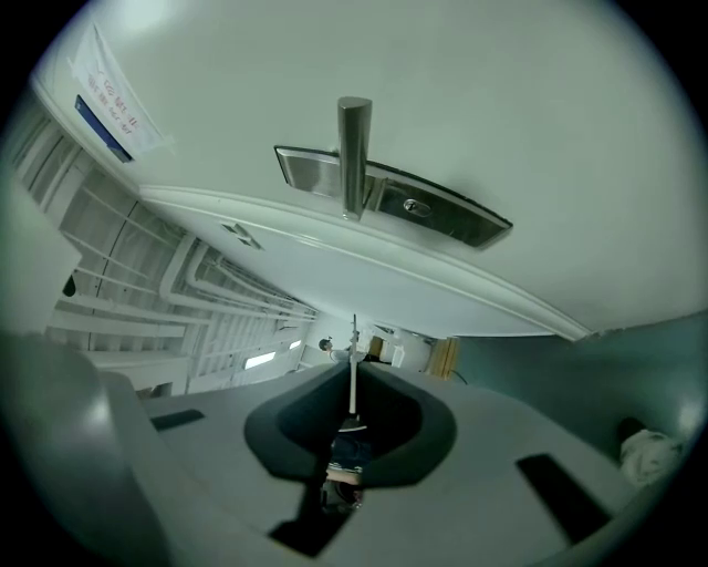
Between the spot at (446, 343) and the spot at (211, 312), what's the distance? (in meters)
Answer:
2.325
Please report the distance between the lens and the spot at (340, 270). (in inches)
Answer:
21.9
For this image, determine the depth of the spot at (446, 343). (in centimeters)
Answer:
148.5
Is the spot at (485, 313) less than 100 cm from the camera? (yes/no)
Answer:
Yes.
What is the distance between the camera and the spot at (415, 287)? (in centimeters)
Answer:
47.4
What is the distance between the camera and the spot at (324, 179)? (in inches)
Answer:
7.0
